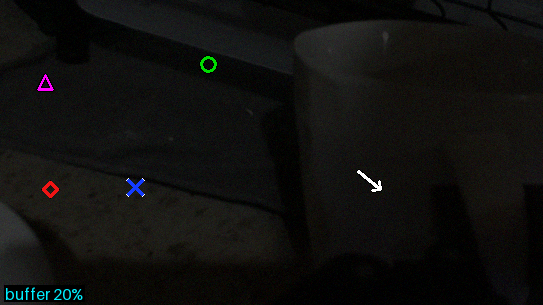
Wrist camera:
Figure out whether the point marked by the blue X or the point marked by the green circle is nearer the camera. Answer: The point marked by the blue X
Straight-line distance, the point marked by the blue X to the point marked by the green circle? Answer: 101 mm
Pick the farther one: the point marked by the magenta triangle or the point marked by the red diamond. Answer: The point marked by the magenta triangle
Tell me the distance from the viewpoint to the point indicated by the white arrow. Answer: 173 mm
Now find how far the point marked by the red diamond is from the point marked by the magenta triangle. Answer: 72 mm
